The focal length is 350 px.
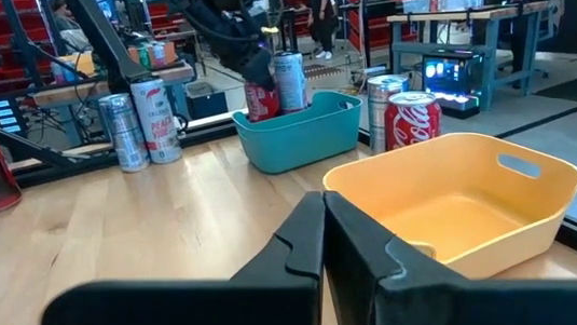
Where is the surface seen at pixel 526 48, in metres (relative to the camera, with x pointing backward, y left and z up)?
(-3.309, -2.300, 1.102)

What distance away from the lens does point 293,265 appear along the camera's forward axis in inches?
2.53

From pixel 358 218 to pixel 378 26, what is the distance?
504.5 cm

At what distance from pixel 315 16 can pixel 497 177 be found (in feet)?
15.988

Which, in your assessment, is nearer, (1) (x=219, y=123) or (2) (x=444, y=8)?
(1) (x=219, y=123)

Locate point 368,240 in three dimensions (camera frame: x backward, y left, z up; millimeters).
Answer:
(-75, -17, -16)

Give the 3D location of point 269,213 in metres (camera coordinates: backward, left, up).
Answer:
(-0.455, 0.025, -0.065)

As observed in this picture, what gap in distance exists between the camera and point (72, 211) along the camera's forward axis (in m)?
0.535

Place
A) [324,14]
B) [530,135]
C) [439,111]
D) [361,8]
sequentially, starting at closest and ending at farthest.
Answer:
[439,111] < [530,135] < [361,8] < [324,14]

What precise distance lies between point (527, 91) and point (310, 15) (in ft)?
9.459

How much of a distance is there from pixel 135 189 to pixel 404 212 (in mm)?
425

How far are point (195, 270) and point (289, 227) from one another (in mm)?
322

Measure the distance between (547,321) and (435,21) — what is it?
3966mm

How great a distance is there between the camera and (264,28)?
1.913ft

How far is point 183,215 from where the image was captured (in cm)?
47.9

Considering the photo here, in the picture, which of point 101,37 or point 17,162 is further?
point 17,162

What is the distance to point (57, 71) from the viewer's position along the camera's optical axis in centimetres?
197.8

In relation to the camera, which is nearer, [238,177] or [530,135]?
[238,177]

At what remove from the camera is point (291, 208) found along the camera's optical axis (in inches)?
17.95

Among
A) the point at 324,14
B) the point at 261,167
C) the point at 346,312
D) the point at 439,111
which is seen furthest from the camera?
the point at 324,14

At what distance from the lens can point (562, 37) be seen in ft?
13.270

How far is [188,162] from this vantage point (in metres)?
0.652

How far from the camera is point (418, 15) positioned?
3.401 m
